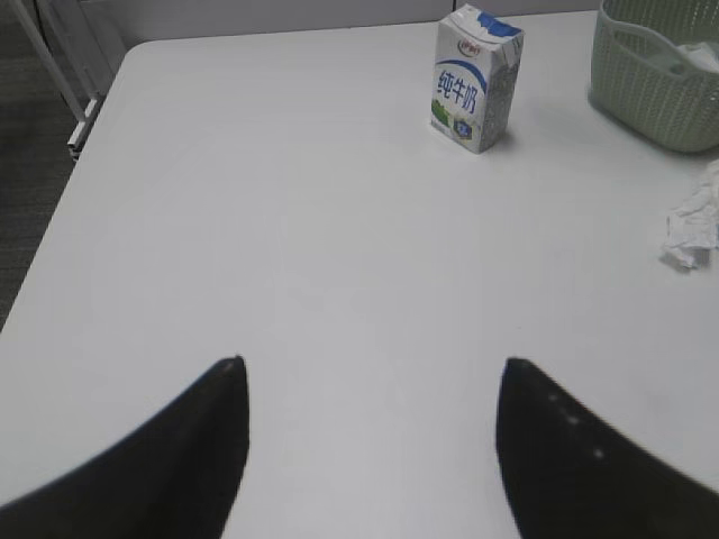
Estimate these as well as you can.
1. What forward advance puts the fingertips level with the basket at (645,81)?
38.1 cm
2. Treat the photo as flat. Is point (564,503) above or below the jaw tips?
below
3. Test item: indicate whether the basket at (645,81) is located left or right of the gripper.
right
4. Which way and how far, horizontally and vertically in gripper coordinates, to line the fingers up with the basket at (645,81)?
right 22.9 cm; up 4.4 cm
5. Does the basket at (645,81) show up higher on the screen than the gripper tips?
yes
